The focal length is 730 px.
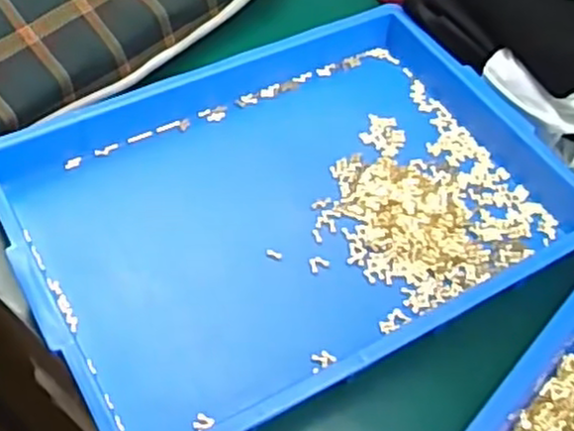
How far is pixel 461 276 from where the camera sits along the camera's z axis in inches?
23.08

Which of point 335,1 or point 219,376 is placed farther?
point 335,1

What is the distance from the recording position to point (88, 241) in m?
0.566

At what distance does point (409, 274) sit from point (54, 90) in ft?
1.077

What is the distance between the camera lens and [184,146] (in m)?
0.630

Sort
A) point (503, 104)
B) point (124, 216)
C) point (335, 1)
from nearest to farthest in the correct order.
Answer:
point (124, 216) → point (503, 104) → point (335, 1)

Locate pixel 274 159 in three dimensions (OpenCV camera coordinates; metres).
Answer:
(-0.012, -0.049, 0.625)

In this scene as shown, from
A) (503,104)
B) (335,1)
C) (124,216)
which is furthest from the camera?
(335,1)

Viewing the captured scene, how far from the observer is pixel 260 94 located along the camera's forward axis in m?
0.676

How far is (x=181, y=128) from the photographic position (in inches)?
25.11

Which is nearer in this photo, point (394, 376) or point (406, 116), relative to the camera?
point (394, 376)

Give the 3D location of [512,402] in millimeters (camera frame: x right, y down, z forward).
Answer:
(153, 128, 520)

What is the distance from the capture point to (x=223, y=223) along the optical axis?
0.591 m

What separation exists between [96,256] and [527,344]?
1.066ft

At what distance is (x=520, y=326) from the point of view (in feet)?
1.824

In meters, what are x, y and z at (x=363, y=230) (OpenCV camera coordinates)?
(0.060, 0.012, 0.593)

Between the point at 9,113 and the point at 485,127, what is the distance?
417 mm

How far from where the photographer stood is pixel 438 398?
1.698ft

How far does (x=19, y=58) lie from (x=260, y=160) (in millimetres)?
220

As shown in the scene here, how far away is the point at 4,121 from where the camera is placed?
571mm

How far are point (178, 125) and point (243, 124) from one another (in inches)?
2.29

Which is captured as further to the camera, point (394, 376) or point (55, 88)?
point (55, 88)

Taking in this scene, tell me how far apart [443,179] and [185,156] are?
0.224 metres
